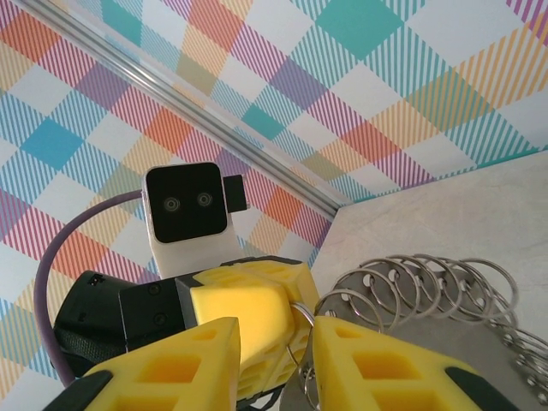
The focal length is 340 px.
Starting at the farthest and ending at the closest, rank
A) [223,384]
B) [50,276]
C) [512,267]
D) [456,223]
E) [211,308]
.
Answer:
[50,276] → [456,223] → [512,267] → [211,308] → [223,384]

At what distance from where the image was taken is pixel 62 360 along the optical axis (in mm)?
210

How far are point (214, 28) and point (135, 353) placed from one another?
2.009 feet

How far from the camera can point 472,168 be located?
0.56 meters

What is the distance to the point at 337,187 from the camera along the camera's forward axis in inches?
33.48

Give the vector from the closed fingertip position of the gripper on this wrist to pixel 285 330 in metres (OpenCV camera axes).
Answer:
(0.003, 0.002, 0.008)

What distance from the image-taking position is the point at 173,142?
81.8 cm

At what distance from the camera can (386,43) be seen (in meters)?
0.45

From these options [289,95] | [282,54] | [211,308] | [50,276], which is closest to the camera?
[211,308]

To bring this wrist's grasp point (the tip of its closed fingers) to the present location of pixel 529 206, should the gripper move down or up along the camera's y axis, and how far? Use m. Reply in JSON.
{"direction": "up", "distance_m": 0.035}

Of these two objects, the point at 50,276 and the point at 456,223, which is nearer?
the point at 456,223

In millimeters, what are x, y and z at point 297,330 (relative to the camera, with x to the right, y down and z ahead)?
(8, 38, 102)

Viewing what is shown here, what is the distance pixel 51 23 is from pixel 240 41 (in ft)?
1.62

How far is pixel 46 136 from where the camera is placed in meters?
0.72

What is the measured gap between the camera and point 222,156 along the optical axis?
2.821 feet

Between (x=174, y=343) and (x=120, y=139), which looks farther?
(x=120, y=139)

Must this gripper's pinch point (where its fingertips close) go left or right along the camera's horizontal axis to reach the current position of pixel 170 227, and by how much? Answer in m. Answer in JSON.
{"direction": "left", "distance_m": 0.055}

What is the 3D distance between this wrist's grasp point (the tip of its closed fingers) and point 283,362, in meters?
0.03

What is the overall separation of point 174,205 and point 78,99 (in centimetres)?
72.7

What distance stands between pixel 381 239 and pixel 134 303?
1.850 ft

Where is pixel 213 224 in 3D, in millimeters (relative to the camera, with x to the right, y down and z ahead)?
(-32, 10, 190)

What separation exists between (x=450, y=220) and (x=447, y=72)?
0.22m

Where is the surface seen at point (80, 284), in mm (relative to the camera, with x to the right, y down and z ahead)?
(-125, 51, 220)

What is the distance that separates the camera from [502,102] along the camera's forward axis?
1.439ft

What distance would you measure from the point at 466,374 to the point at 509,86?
47.9cm

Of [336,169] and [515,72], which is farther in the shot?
[336,169]

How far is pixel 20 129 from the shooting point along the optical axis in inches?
27.62
